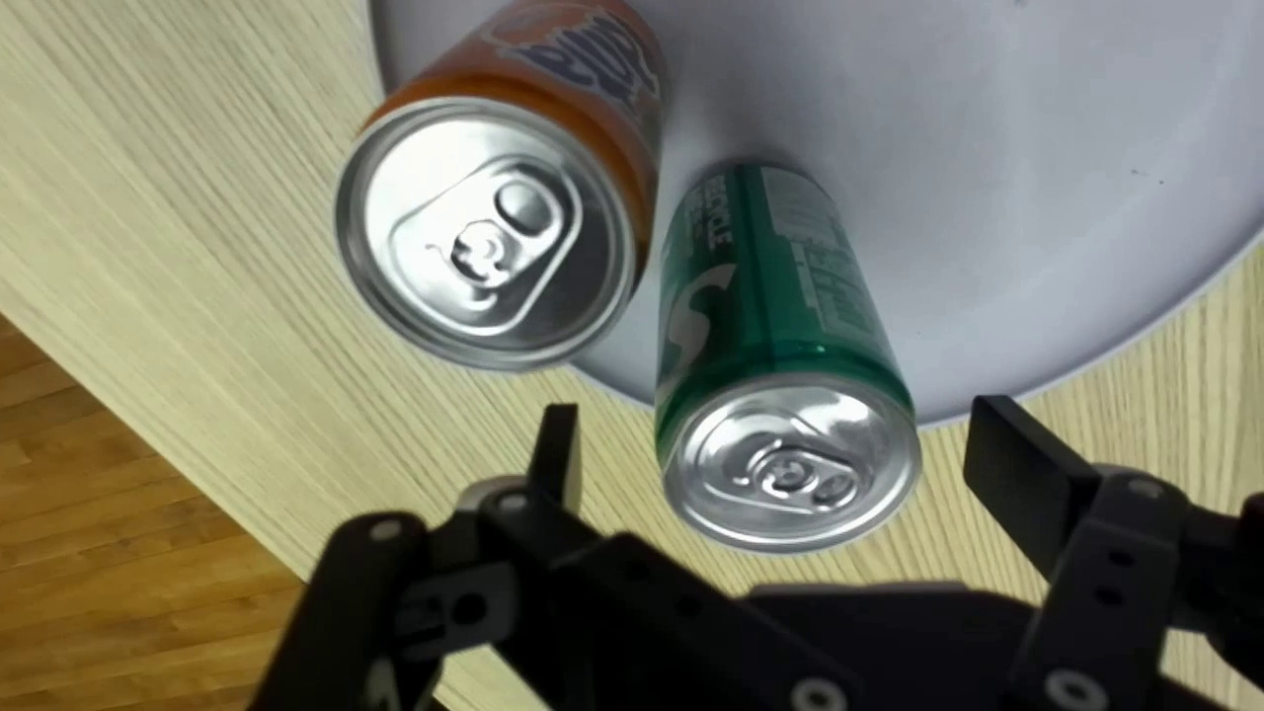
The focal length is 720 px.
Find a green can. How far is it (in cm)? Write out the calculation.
Pixel: (775, 286)
Edges: (657, 373), (888, 342)
Size in the image = √((888 - 657)² + (373 - 342)²) = 233 px
True size ≈ 5.1 cm
Depth = focal length · true size / size in the image = 720 · 5.1 / 233 = 15.8 cm
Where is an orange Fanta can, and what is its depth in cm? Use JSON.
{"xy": [593, 70], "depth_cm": 13.7}
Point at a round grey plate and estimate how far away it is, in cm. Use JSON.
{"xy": [1008, 187], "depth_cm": 22.0}
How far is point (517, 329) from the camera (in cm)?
13.5
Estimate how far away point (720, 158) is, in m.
0.220
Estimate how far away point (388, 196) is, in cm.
12.3
